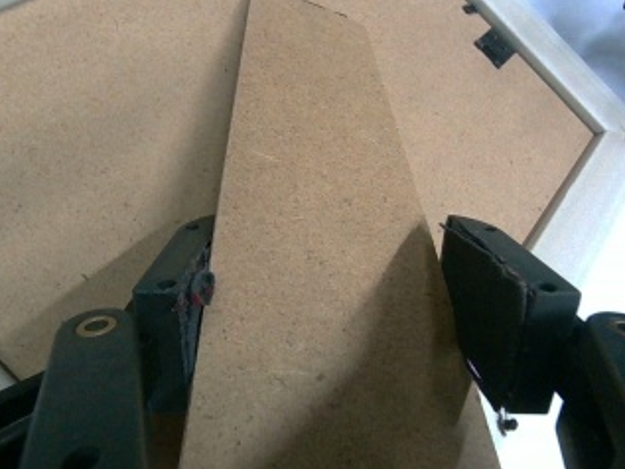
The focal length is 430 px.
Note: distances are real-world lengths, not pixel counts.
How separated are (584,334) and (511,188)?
9.6 cm

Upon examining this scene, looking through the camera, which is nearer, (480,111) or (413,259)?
(413,259)

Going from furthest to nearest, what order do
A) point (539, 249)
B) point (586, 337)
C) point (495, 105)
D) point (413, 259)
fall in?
1. point (495, 105)
2. point (539, 249)
3. point (413, 259)
4. point (586, 337)

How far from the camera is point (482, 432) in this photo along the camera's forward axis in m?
0.07

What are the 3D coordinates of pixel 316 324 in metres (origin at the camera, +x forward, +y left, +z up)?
(0.072, -0.001, -0.015)

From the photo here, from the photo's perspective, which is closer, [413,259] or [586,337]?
[586,337]

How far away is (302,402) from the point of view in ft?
0.21

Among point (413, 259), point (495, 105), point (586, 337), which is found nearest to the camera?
point (586, 337)

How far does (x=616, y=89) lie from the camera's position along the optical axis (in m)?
0.23

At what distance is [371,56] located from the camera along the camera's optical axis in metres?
0.13

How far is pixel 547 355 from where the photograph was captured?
0.07 meters

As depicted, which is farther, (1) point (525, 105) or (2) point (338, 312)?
(1) point (525, 105)

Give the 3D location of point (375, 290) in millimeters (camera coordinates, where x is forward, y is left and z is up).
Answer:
(80, -12, -10)

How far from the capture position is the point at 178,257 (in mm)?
74

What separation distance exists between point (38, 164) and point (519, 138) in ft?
0.52

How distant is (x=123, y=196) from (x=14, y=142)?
25mm

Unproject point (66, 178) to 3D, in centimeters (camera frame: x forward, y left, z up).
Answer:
(9.2, 5.5, 1.2)

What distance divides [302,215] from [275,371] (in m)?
0.03

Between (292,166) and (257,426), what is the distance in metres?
0.05

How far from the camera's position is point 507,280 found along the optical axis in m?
0.07

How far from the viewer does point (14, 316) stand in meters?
0.08

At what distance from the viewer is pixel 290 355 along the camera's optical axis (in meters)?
0.07
